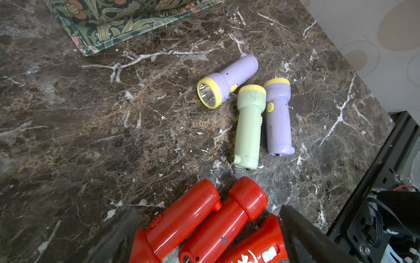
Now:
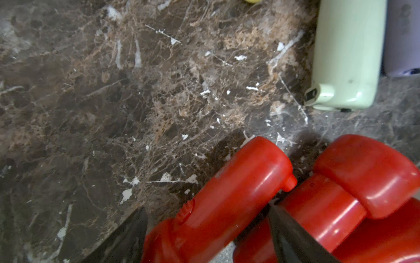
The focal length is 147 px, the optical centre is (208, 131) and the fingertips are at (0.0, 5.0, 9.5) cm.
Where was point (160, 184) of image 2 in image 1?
[137, 207]
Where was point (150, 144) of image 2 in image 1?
[136, 178]
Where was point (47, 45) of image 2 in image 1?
[76, 104]
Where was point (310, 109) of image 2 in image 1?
[234, 166]
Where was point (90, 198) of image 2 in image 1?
[79, 216]
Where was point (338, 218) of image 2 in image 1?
[235, 221]
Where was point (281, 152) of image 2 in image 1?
[213, 188]
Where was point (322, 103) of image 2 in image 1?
[236, 164]
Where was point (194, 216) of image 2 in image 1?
[161, 224]
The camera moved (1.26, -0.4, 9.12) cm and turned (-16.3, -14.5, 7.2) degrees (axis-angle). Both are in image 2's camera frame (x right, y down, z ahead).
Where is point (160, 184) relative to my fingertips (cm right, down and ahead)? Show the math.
Same point in image 1: (137, 207)
Lens distortion: small
Without the rotation = (137, 207) rotated by (16.3, 14.5, -7.2) degrees = (189, 161)
Parallax in x = 189 − 160 = 29 px
Pixels from centre = 189 − 208 = -19 px
Depth = (focal length × move right − pixels from centre × move ahead) ÷ parallax = (147 × 1.26 − (-19) × 9.12) ÷ 29 = (185.22 − (-173.28)) ÷ 29 = 358.5 ÷ 29 = 12.4 cm
Right of the camera ≈ -4.0 cm
Down from the camera ≈ 4.2 cm
Offset = (right, down, depth) − fingertips = (-4.0, 4.2, 12.4) − (0.0, 5.0, 9.5) = (-4.0, -0.8, 2.9) cm
Would closing now pinch that exact spot? no
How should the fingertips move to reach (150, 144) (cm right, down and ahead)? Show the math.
Same point in image 1: (136, 178)
Lens distortion: small
Without the rotation = (136, 178) rotated by (16.3, 14.5, -7.2) degrees = (183, 138)
Parallax in x = 183 − 150 = 33 px
Pixels from centre = 183 − 208 = -25 px
Depth = (focal length × move right − pixels from centre × move ahead) ÷ parallax = (147 × 1.26 − (-25) × 9.12) ÷ 33 = (185.22 − (-228)) ÷ 33 = 413.22 ÷ 33 = 12.5 cm
Right of the camera = (x − centre x) × depth ÷ focal length = (150 − 208) × 12.5 ÷ 147 = -4.9 cm
Down from the camera = (y − centre y) × depth ÷ focal length = (144 − 131) × 12.5 ÷ 147 = 1.1 cm
Offset = (right, down, depth) − fingertips = (-4.9, 1.1, 12.5) − (0.0, 5.0, 9.5) = (-4.9, -3.9, 3.0) cm
Would closing now pinch that exact spot? no
